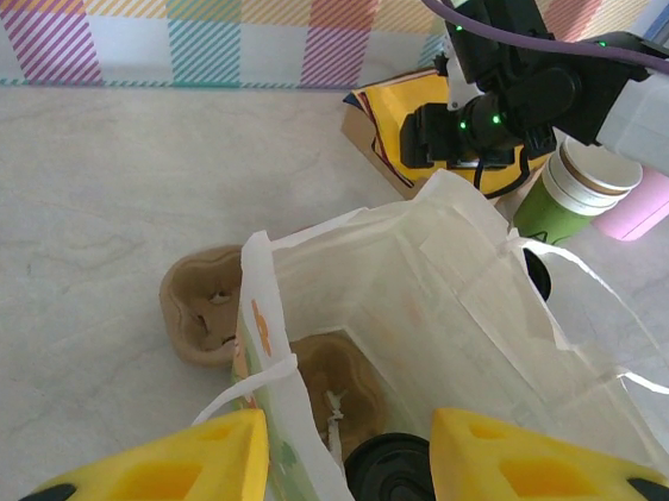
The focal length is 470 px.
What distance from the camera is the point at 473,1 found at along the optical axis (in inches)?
14.78

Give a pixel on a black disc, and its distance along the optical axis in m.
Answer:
[387,483], 0.277 m

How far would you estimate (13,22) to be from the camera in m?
0.533

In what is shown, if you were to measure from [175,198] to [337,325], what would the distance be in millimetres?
243

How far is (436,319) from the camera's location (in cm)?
29.8

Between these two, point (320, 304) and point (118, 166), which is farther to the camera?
point (118, 166)

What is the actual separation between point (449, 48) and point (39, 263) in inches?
18.25

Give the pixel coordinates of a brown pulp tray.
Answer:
(329, 387)

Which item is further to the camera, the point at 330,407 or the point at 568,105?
the point at 330,407

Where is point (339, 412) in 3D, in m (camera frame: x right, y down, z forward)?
(0.005, 0.145, 0.415)

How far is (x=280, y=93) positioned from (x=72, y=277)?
1.191 feet

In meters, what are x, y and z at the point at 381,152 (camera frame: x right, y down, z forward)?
(0.059, -0.121, 0.580)

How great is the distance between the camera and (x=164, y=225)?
50.1 cm

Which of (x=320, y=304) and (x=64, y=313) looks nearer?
(x=320, y=304)

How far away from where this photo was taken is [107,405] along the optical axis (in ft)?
1.294

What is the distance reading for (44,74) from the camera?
59.0 centimetres

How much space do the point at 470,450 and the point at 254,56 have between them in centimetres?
64.8

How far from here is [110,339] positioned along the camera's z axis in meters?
0.424

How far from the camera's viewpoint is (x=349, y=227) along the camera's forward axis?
10.17 inches
